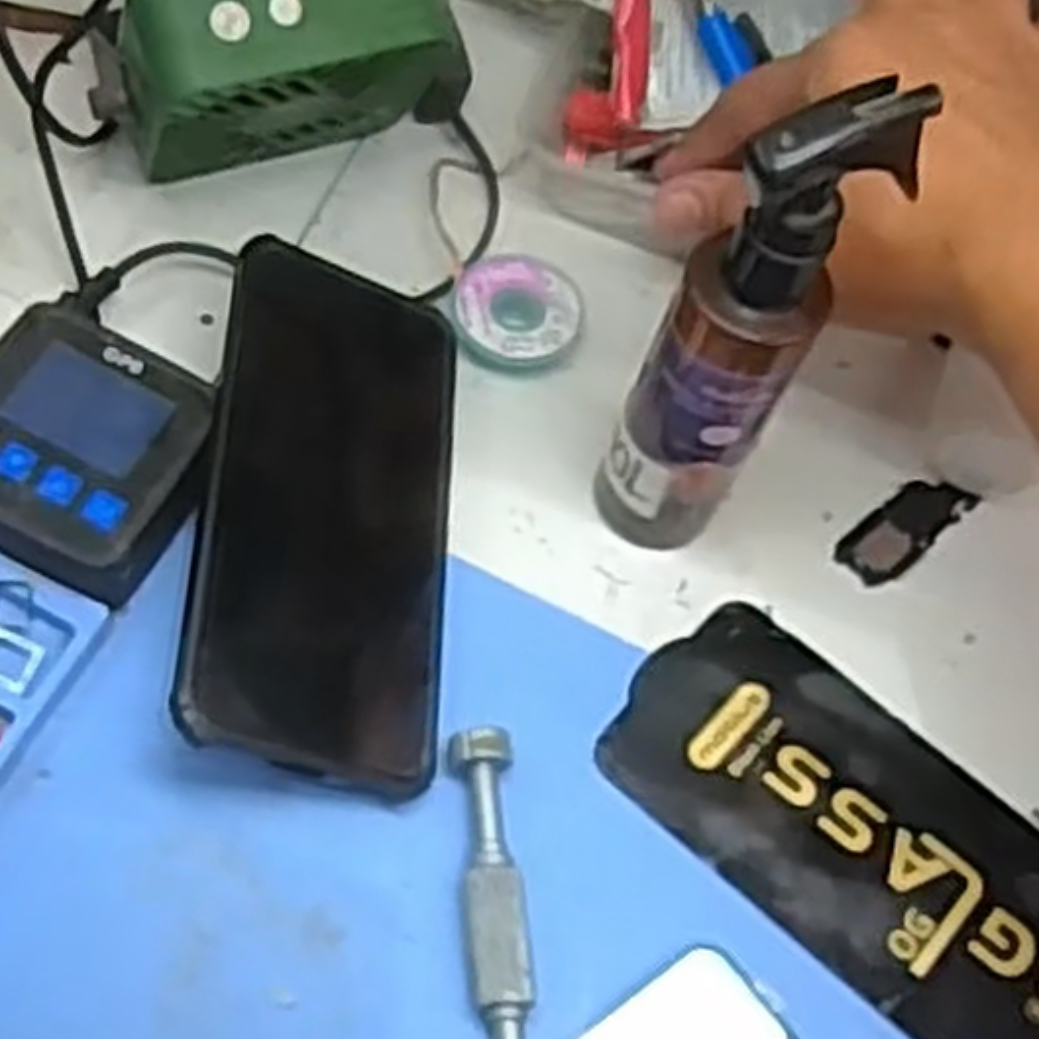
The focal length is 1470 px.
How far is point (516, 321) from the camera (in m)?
0.486
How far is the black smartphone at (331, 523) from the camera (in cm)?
42.7
